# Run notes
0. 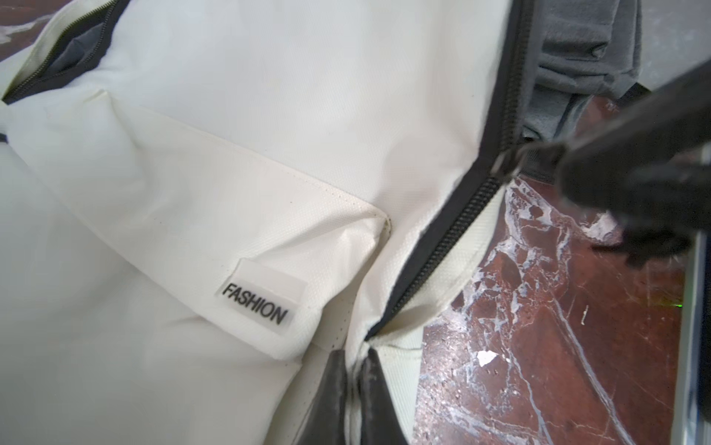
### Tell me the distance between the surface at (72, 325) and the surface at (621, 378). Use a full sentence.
The surface at (621, 378) lies at a distance from the surface at (72, 325) of about 36.4 cm.

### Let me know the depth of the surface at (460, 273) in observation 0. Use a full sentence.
The depth of the surface at (460, 273) in observation 0 is 9.5 cm.

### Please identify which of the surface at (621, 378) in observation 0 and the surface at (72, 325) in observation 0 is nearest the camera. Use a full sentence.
Between the surface at (621, 378) in observation 0 and the surface at (72, 325) in observation 0, the one more in the foreground is the surface at (72, 325) in observation 0.

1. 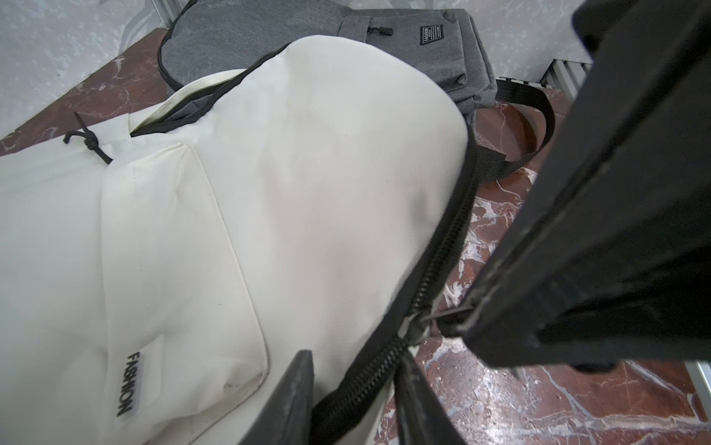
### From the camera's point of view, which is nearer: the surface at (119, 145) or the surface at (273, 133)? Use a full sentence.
Of the surface at (119, 145) and the surface at (273, 133), the camera is closer to the surface at (273, 133).

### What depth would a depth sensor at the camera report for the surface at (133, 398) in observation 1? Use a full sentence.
From where the picture was taken, the surface at (133, 398) in observation 1 is about 11.9 cm away.

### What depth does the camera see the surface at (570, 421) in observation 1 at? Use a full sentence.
The surface at (570, 421) in observation 1 sits 17.5 cm from the camera.

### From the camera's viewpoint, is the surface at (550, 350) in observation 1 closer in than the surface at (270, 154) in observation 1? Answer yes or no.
yes

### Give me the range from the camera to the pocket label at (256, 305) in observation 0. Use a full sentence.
Judging by eye, the pocket label at (256, 305) in observation 0 is 10.3 cm from the camera.

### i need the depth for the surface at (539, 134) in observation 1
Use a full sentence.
The distance from the camera to the surface at (539, 134) in observation 1 is 34.1 cm.

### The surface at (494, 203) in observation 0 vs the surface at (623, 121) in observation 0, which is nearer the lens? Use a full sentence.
In the comparison between the surface at (494, 203) in observation 0 and the surface at (623, 121) in observation 0, the closer to the camera is the surface at (623, 121) in observation 0.

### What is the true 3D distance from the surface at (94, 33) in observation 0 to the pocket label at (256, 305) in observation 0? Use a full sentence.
A string stretched from the surface at (94, 33) in observation 0 to the pocket label at (256, 305) in observation 0 would measure 24.3 cm.

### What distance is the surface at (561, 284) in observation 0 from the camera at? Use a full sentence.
Looking through the camera, the surface at (561, 284) in observation 0 is about 21.4 cm away.

